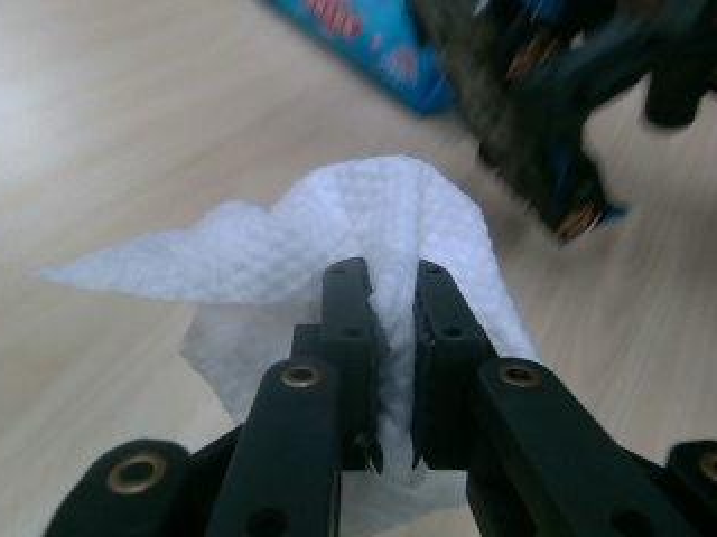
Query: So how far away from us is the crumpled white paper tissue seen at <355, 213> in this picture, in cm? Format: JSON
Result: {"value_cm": 12.8}
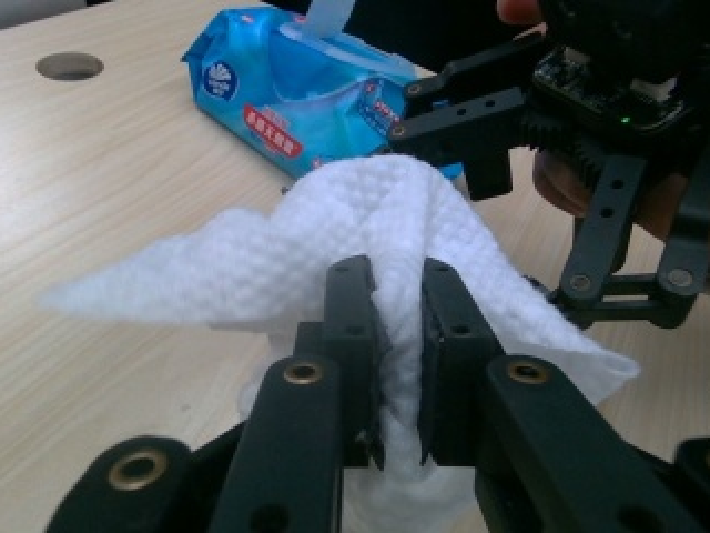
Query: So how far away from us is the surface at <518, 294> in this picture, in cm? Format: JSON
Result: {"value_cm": 10.6}
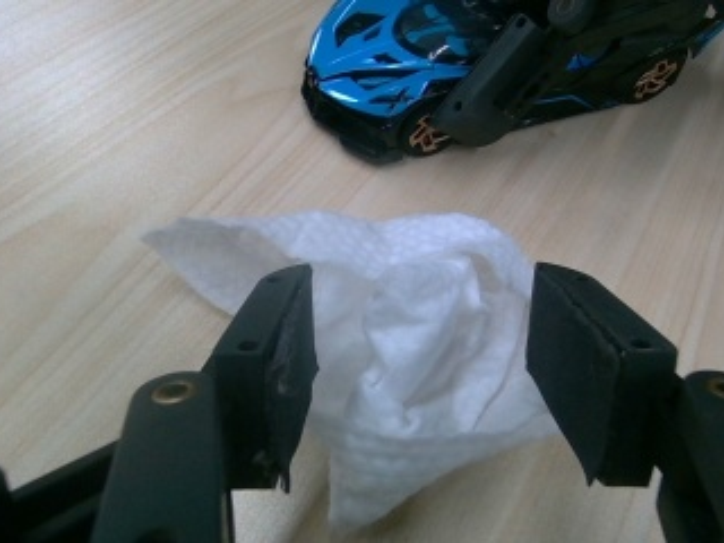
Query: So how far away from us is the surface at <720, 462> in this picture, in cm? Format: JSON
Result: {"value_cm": 5.2}
